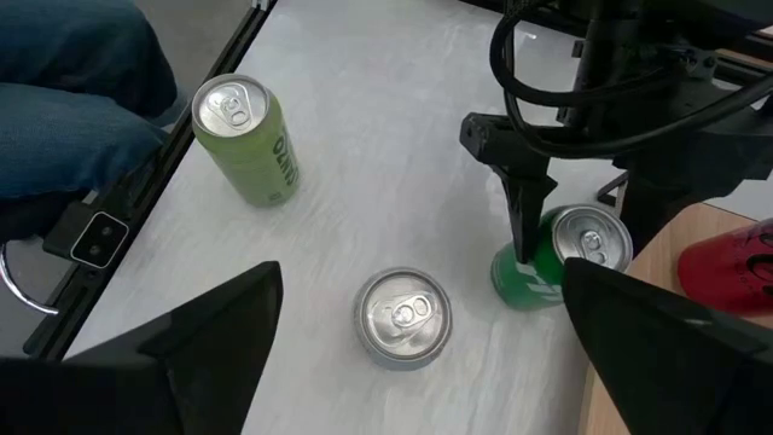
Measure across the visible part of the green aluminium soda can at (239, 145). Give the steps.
True size ~ 6.4 cm
Opposite edges: (216, 164), (282, 113)
Apparent size = sqrt((282 - 216)**2 + (164 - 113)**2) = 83 px
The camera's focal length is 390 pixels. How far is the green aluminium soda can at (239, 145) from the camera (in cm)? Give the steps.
Distance = focal length * true size / apparent size = 390 * 6.4 / 83 = 30.1 cm
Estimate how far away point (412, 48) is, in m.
0.47
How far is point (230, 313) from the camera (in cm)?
7.9
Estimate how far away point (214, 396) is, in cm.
7.4
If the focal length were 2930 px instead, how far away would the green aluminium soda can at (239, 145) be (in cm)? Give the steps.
Distance = focal length * true size / apparent size = 2930 * 6.4 / 83 = 225.9 cm
